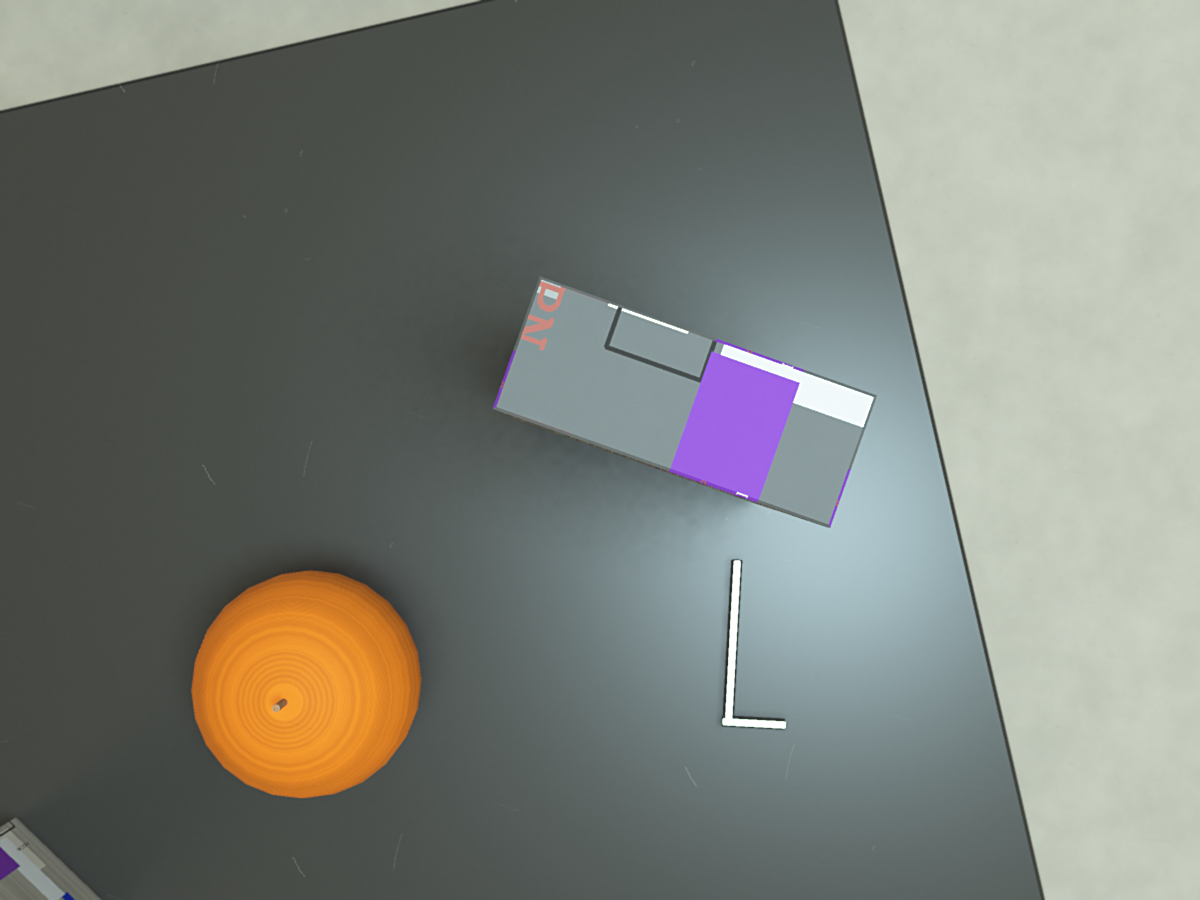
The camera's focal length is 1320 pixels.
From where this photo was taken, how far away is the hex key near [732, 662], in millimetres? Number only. 499
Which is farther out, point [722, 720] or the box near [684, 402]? point [722, 720]
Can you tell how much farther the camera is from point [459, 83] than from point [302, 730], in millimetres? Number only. 72
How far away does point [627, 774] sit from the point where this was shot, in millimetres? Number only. 503
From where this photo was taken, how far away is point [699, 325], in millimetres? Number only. 503
